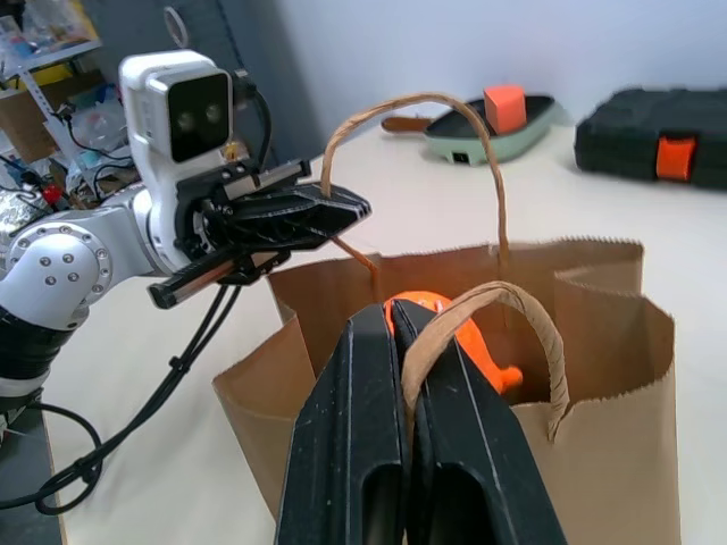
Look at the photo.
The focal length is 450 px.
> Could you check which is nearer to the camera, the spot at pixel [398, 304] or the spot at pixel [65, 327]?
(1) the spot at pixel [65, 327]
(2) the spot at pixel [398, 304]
2
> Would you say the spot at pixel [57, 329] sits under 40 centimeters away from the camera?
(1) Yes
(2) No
1
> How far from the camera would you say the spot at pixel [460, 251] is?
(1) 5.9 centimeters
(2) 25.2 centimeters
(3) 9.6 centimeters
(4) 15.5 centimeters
2
